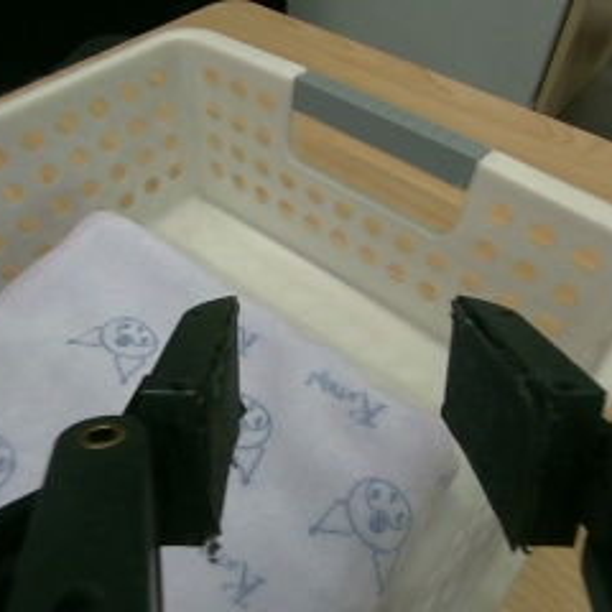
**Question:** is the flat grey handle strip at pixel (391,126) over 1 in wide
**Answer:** No

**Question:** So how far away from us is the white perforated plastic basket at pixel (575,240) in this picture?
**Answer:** 6.6 in

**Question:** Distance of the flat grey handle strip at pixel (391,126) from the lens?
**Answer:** 7.6 in

